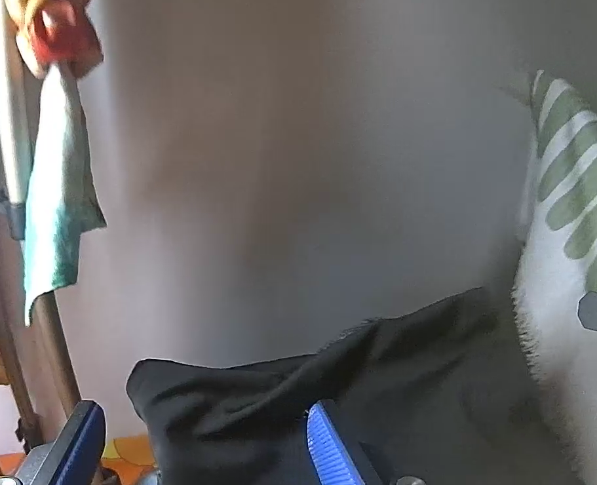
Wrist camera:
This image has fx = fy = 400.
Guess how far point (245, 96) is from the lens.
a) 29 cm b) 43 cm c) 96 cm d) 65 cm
a
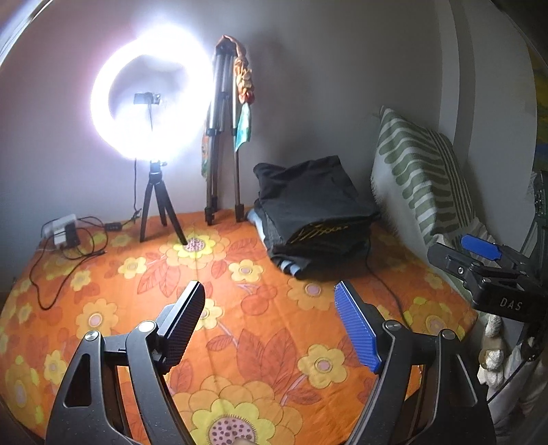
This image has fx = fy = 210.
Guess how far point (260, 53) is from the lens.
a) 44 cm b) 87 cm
a
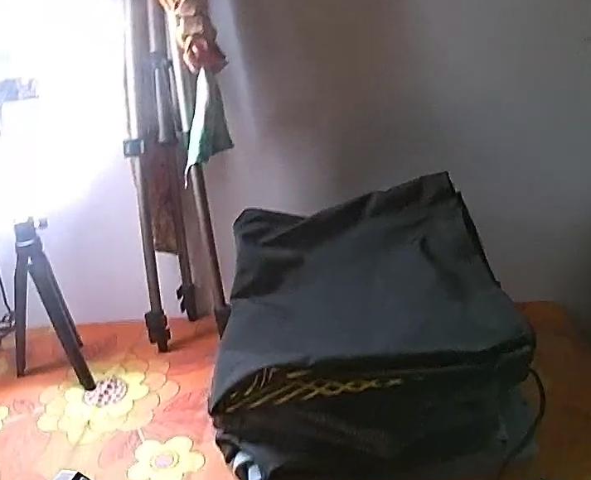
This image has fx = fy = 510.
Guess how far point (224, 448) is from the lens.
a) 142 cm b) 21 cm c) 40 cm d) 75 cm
c
